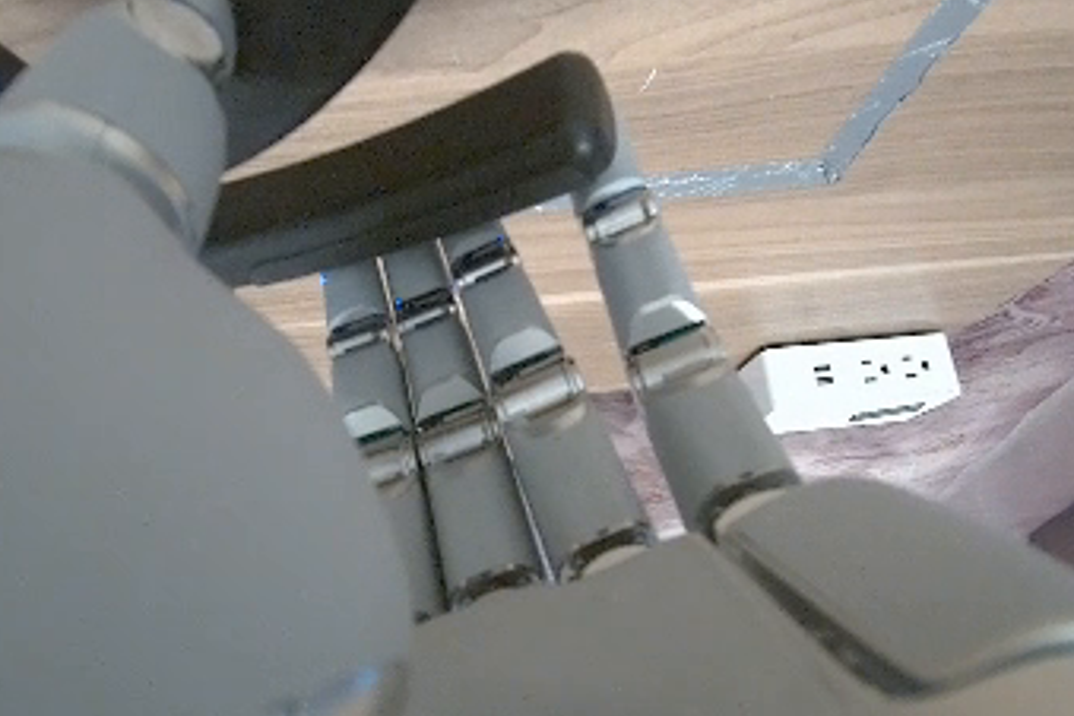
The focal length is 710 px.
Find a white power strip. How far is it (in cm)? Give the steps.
Location: (885, 378)
Endpoints: (847, 339), (854, 424)
Size in the image = √((854 - 847)² + (424 - 339)²) = 85 px
Real size ≈ 6.0 cm
Distance = focal length × real size / size in the image = 710 × 6.0 / 85 = 50.1 cm
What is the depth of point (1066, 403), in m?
0.520
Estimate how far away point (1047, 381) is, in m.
0.529
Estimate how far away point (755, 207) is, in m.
0.332
